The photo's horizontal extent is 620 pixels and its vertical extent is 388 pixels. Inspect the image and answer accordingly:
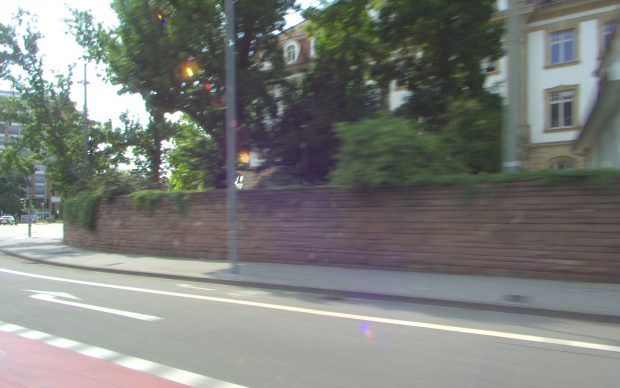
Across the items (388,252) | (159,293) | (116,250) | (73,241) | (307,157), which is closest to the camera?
(159,293)

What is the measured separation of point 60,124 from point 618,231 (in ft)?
102

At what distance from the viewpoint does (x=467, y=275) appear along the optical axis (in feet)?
33.1

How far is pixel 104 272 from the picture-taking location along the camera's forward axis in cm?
1199

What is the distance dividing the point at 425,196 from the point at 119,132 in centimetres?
2508

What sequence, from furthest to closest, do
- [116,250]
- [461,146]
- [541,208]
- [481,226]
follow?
[116,250], [461,146], [481,226], [541,208]

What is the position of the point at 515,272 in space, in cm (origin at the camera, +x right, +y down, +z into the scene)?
(489, 179, 957)

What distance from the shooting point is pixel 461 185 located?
403 inches

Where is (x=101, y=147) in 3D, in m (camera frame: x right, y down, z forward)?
(-17.41, -3.71, 33.21)

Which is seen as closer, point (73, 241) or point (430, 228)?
point (430, 228)

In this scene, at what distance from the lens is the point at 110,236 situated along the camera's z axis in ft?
57.8

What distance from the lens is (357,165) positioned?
1129 centimetres

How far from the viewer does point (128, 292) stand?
8652mm

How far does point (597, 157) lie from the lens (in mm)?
16057

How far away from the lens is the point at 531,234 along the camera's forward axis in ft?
31.1

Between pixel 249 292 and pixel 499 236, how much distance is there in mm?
6163

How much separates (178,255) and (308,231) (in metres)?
5.76

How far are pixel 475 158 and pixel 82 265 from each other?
1395 centimetres

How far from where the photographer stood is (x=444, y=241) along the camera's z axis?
410 inches

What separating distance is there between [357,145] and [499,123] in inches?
271

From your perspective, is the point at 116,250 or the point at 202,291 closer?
the point at 202,291

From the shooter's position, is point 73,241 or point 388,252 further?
point 73,241

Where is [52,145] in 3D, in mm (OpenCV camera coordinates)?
(-18807, -3426, 28949)
